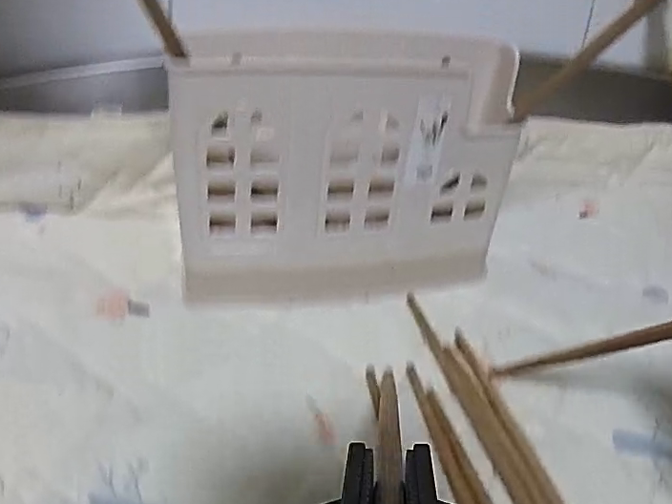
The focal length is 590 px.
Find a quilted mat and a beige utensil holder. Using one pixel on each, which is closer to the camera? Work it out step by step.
Quilted mat: at (4, 423), depth ≈ 23.8 cm
Beige utensil holder: at (343, 179), depth ≈ 29.4 cm
Depths: 23.8 < 29.4
Closer to the camera: quilted mat
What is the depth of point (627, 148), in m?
0.483
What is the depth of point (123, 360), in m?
0.283
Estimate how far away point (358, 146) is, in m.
0.283
